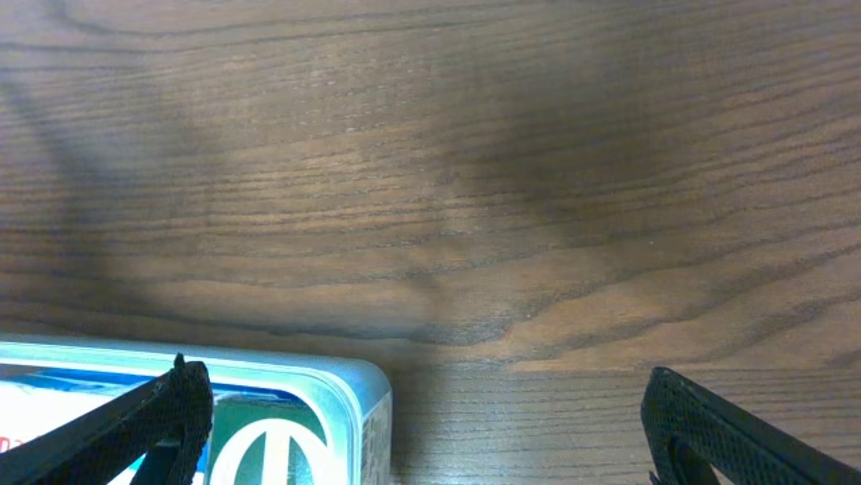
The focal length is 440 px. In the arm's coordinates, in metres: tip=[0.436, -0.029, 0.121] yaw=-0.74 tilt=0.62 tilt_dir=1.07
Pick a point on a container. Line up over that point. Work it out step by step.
Container: at (300, 433)
Where the gripper would land: (470, 353)
Offset right in the image ≈ -0.063 m
Offset up in the image ≈ -0.028 m
Image right, in the arm's axes = (cos(yaw), sin(yaw)) = (cos(-0.74), sin(-0.74)) = (0.738, -0.674)
Image up, in the arm's axes = (-sin(yaw), cos(yaw)) = (0.674, 0.738)
Move = offset right × image right + offset up × image up = -0.063 × (0.738, -0.674) + (-0.028) × (0.674, 0.738) = (-0.065, 0.022) m
New position = tip + move = (0.436, -0.029) + (-0.065, 0.022) = (0.371, -0.007) m
Distance to move = √((-0.065)² + 0.022²) = 0.069 m
Lined up already (within 0.02 m)? 0.069 ≥ 0.02, so no
